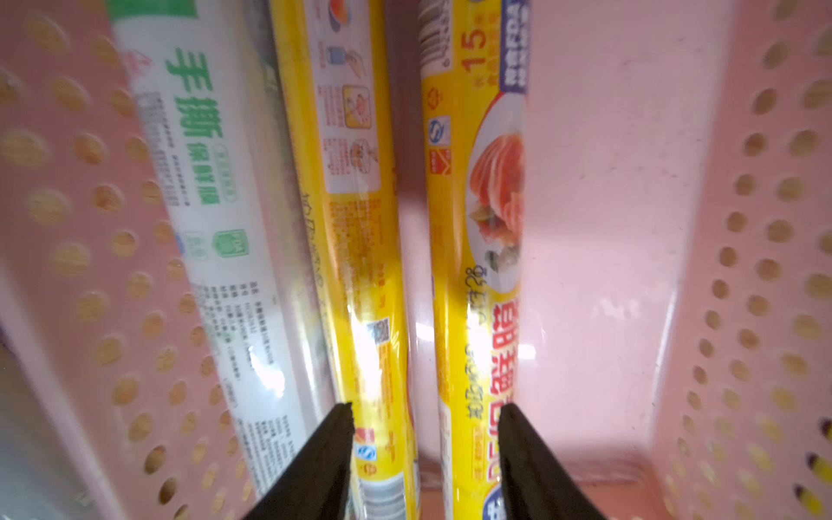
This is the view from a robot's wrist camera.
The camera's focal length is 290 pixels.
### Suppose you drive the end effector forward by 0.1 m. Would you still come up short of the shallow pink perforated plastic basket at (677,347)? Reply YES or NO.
NO

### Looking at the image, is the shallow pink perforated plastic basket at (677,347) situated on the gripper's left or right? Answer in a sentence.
Measured against the claw, the shallow pink perforated plastic basket at (677,347) lies right.

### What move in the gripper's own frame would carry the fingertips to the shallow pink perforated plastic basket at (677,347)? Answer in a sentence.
Measured from the fingertips in the gripper's frame, the shallow pink perforated plastic basket at (677,347) lies 0.144 m right, 0.030 m down and 0.060 m forward.

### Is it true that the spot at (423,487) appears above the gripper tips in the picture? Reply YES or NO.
NO.

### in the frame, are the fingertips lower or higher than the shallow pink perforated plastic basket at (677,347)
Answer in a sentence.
In the frame, the fingertips appear lower than the shallow pink perforated plastic basket at (677,347).

